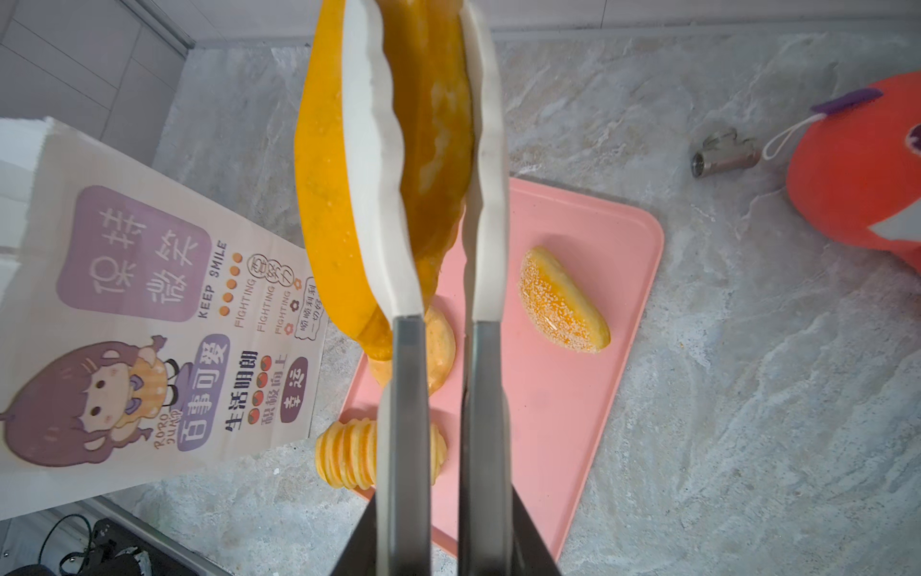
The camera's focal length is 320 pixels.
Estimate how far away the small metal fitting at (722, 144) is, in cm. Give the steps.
Real size ~ 3.7 cm
Edges: (720, 131), (728, 170)
Size in the image = sqrt((728 - 720)**2 + (170 - 131)**2) = 40 px
Depth = focal length * real size / size in the image = 320 * 3.7 / 40 = 29.6 cm
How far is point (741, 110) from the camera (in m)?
0.333
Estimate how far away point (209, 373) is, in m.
0.285
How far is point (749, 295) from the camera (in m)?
0.307
